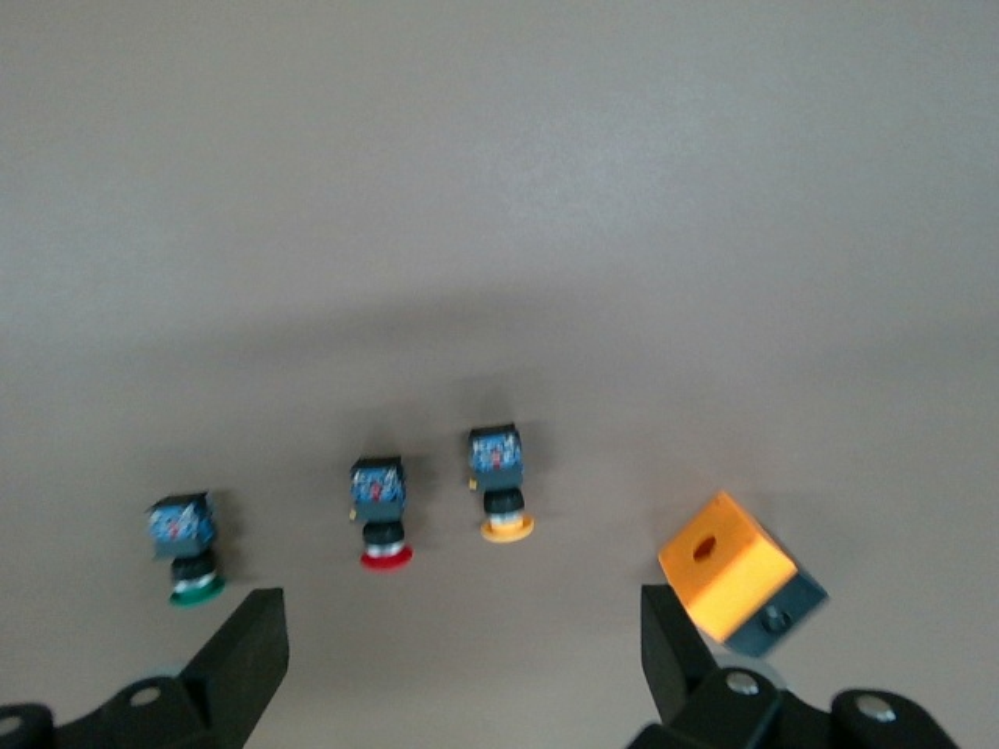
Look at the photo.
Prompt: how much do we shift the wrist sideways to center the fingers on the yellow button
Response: 0.011 m to the right.

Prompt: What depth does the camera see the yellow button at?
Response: About 0.422 m.

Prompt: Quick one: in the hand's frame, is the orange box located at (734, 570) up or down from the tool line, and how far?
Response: 0.089 m down.

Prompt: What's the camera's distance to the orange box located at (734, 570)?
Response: About 0.384 m.

